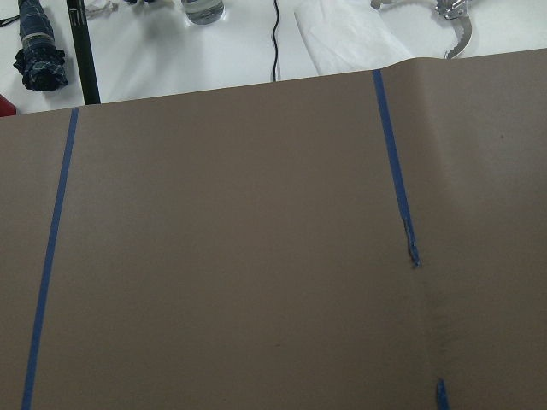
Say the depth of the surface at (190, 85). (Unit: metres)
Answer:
About 0.615 metres.
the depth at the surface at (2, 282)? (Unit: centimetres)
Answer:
About 44.8 centimetres.
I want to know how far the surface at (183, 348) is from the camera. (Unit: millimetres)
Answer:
About 385 millimetres.
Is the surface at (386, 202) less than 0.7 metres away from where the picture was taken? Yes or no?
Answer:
Yes.
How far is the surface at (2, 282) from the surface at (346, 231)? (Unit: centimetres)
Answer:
About 38.9 centimetres.
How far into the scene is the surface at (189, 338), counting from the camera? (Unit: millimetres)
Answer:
About 388 millimetres.
